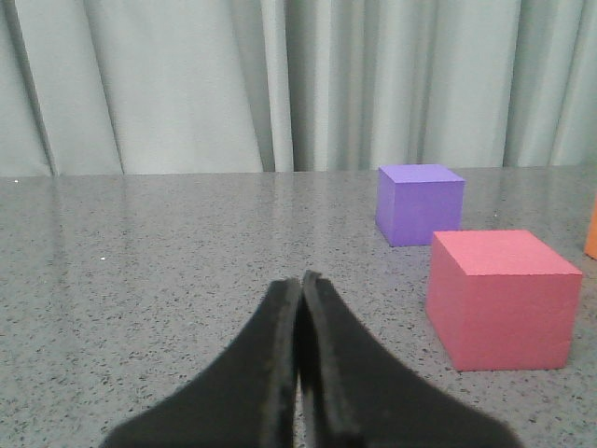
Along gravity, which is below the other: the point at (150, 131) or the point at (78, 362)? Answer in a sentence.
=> It's the point at (78, 362).
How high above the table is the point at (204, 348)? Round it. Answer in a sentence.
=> It's 0 centimetres up.
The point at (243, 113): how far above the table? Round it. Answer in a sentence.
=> Its height is 8 centimetres.
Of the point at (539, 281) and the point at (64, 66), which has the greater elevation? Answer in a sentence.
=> It's the point at (64, 66).
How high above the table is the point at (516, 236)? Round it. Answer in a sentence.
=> Its height is 6 centimetres.
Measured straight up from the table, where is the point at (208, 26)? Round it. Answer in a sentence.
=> Its height is 19 centimetres.
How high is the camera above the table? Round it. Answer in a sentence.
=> The camera is at 17 centimetres.
